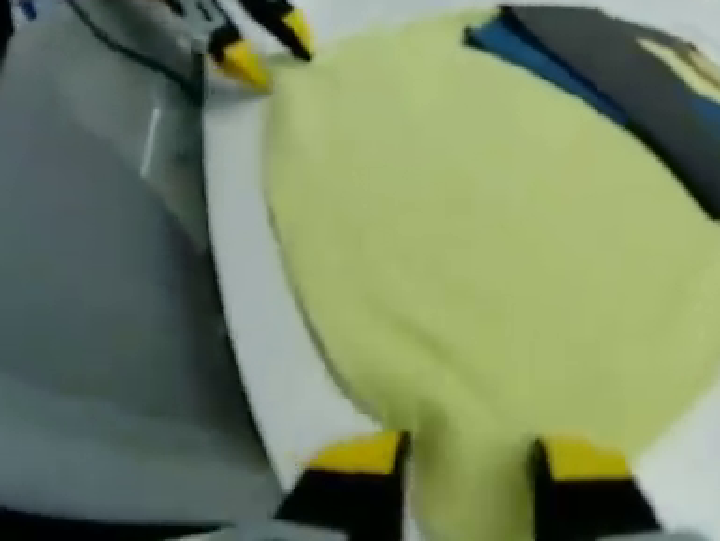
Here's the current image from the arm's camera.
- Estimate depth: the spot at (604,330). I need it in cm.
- ~12.6cm
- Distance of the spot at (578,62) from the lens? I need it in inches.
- ~9.4in
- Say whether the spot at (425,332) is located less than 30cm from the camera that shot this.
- Yes
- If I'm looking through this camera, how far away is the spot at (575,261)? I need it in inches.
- ~5.8in
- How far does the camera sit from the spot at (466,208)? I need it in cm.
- ~17.2cm
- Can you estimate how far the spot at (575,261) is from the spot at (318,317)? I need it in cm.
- ~10.8cm
